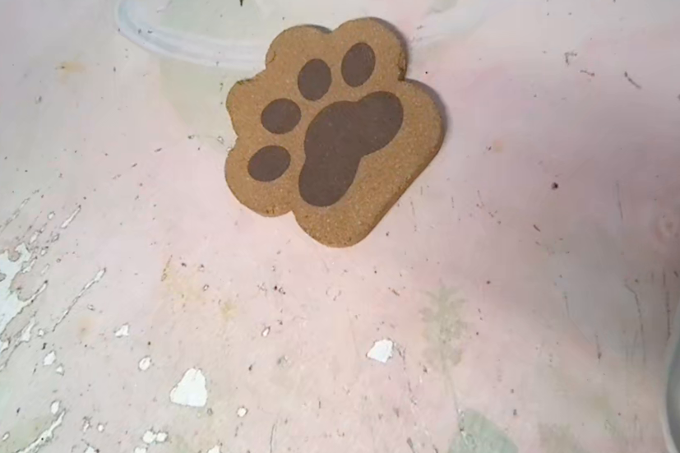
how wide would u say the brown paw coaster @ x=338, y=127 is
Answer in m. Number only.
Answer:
0.117
